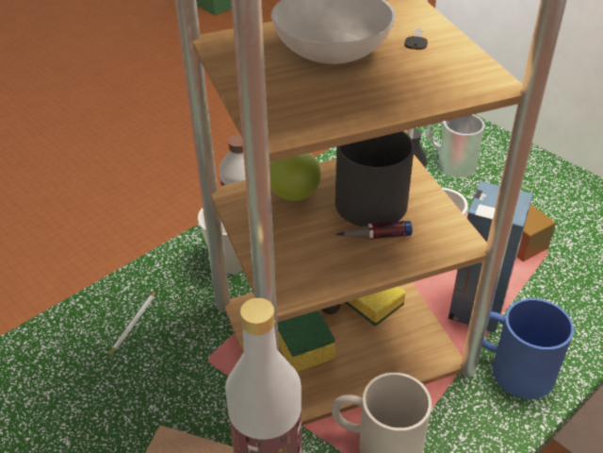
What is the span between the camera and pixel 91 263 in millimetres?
2166

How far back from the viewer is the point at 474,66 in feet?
2.367

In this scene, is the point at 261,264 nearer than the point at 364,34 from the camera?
Yes

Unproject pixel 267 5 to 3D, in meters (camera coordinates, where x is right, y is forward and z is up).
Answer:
(-0.163, 3.442, 1.047)

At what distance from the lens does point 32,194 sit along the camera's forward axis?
2.409 m

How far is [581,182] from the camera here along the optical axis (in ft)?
4.148

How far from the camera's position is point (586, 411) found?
158.5 cm

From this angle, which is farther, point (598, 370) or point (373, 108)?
point (598, 370)

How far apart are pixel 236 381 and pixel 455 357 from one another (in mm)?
382

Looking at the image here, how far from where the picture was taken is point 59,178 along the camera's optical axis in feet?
8.108

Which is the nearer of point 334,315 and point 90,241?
point 334,315

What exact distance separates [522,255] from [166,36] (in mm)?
2472

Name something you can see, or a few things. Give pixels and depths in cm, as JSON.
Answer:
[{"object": "key", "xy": [416, 41], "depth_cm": 75.6}, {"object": "pencil", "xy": [131, 325], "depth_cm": 102.8}]

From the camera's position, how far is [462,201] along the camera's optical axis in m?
1.117

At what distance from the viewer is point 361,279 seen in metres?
0.795

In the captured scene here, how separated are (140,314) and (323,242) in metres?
0.345

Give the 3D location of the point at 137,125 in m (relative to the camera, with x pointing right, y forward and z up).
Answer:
(-0.612, 2.702, 0.373)

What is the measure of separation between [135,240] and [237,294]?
48.73 inches
